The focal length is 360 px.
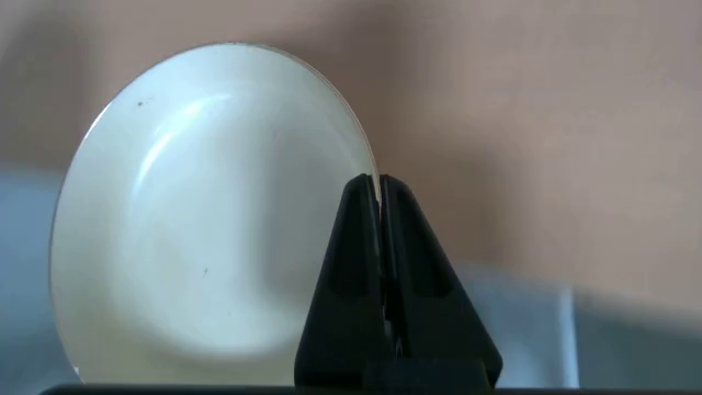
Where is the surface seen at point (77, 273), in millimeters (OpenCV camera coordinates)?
(-116, 33, 152)

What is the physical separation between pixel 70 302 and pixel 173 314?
0.131 feet

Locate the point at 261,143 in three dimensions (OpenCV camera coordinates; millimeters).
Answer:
(-39, -25, 164)

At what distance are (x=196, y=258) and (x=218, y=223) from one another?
0.061 feet

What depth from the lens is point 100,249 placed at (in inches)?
6.30

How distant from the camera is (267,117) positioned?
0.161 m

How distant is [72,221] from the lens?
155 mm

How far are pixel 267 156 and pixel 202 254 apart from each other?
0.177ft

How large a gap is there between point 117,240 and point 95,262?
1.2cm

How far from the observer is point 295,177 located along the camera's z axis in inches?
6.26

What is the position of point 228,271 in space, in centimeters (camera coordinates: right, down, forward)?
(-5.4, 3.4, 16.2)

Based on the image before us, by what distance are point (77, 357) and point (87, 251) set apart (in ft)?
0.142

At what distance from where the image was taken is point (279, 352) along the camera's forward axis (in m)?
0.150

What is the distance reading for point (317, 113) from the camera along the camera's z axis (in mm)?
150

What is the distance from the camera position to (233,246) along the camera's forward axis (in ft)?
0.538

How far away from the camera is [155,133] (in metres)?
0.169

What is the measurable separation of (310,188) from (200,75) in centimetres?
7.0

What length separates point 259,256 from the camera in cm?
16.1
